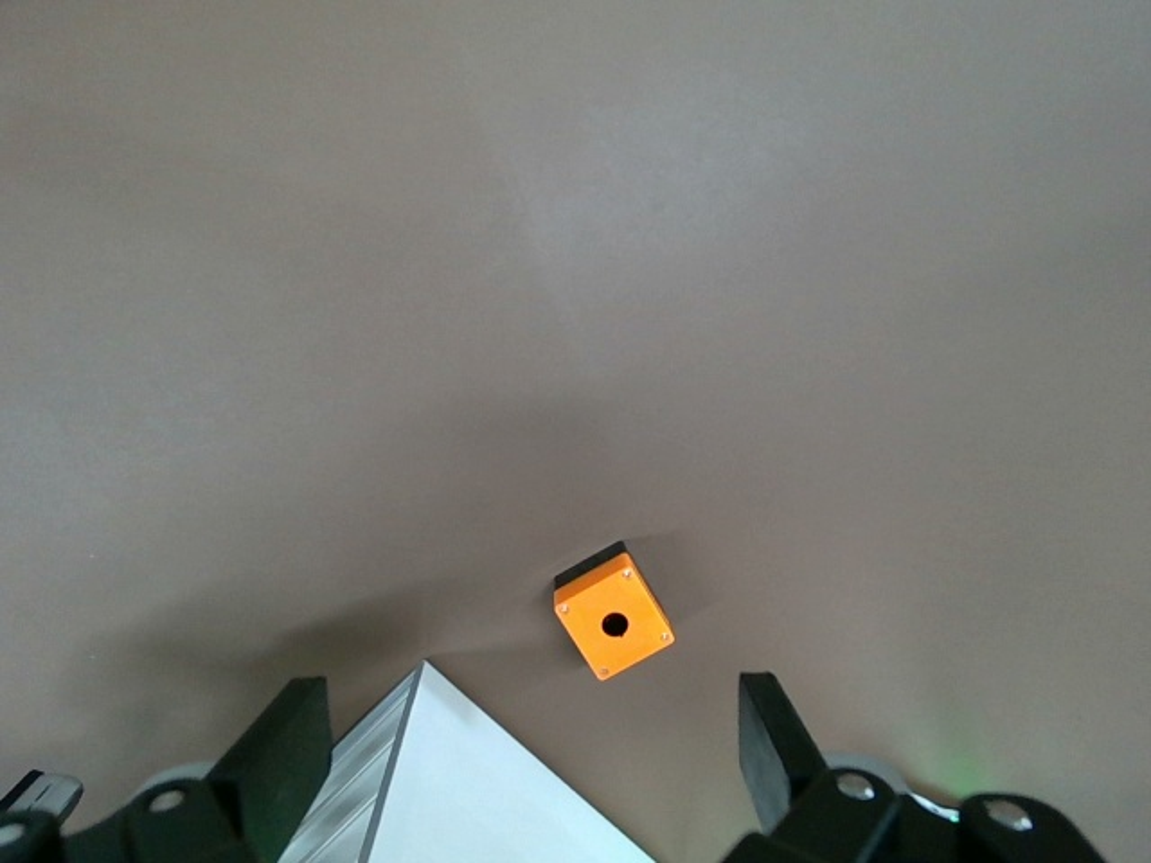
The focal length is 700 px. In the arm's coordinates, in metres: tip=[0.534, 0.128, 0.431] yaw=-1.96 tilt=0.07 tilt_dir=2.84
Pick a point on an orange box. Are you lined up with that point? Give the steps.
Orange box: at (608, 612)
Where the gripper would land: (558, 410)
Gap right in the picture ≈ 0.039 m
Gap up in the picture ≈ -0.156 m
Picture right, in the arm's axes = (cos(yaw), sin(yaw)) = (cos(-1.96), sin(-1.96)) = (-0.379, -0.925)
Picture up, in the arm's axes = (-sin(yaw), cos(yaw)) = (0.925, -0.379)
Move = gap right × picture right + gap up × picture up = 0.039 × (-0.379, -0.925) + (-0.156) × (0.925, -0.379) = (-0.159, 0.023) m
Goal = tip + move = (0.534, 0.128) + (-0.159, 0.023) = (0.375, 0.151) m
Length of the move = √((-0.159)² + 0.023²) = 0.161 m
Lined up (within 0.02 m)? 0.161 ≥ 0.02, so no
